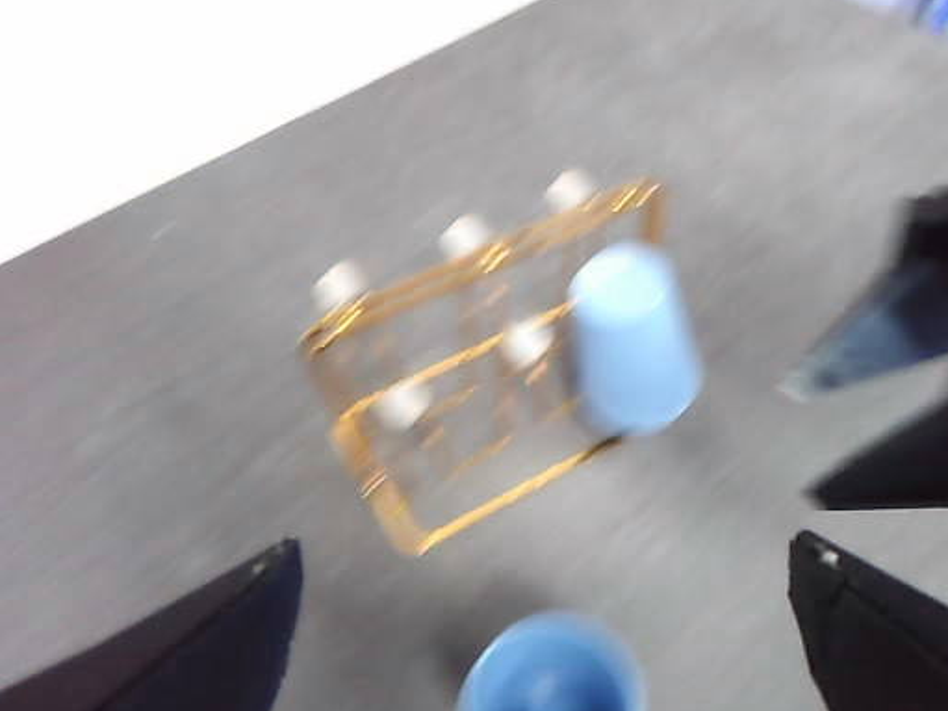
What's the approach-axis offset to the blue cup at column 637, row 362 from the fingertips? Still 382 millimeters.
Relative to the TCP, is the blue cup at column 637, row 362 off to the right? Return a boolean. True
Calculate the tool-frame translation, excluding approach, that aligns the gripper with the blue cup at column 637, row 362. The gripper should go 57 millimeters right and 94 millimeters down.
